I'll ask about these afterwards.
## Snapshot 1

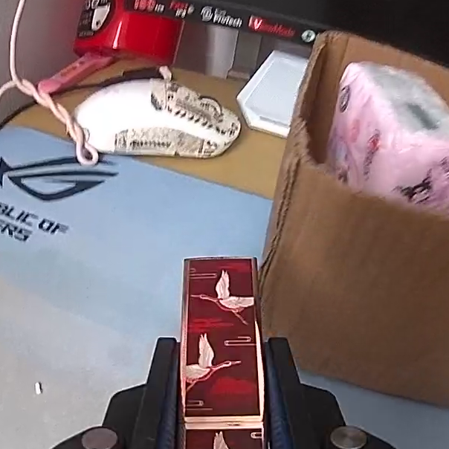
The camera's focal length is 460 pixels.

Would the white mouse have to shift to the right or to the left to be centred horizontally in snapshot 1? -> Right
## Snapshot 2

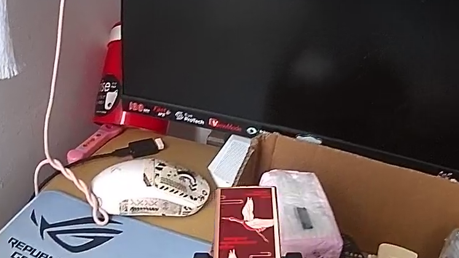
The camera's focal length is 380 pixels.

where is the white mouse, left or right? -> Left
